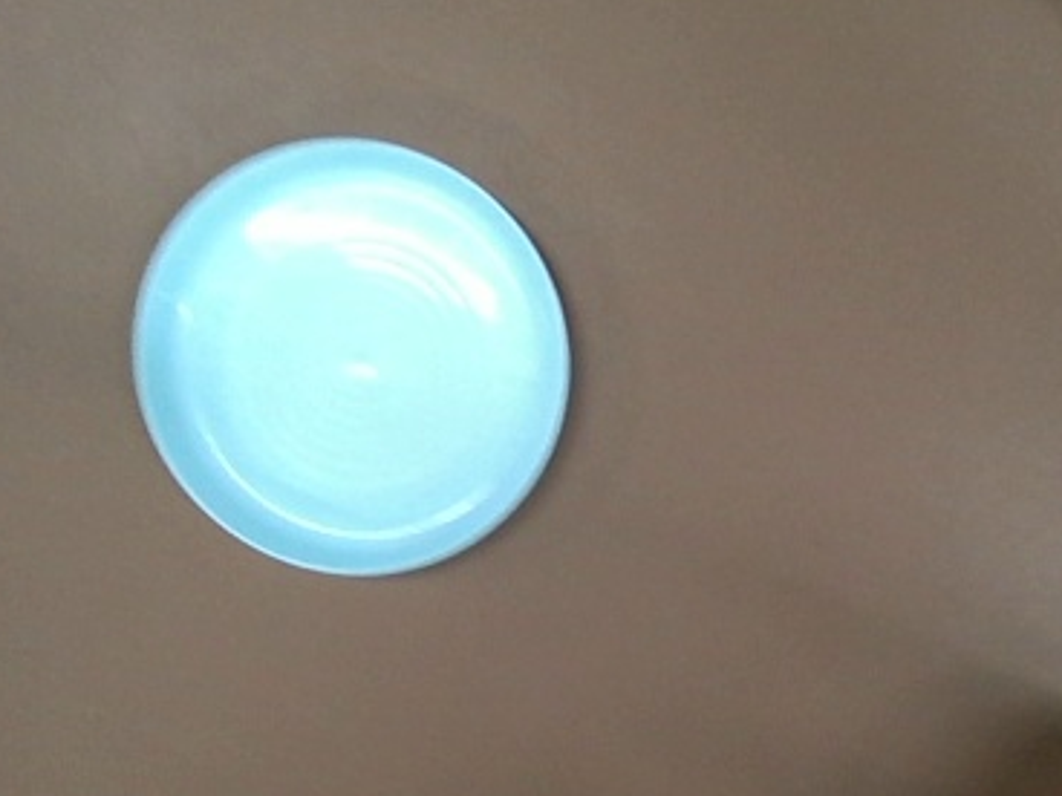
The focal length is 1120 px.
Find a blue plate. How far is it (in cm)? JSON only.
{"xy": [350, 327], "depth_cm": 49.1}
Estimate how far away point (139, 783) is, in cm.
52.2
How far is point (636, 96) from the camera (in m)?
0.487
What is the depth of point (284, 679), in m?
0.518
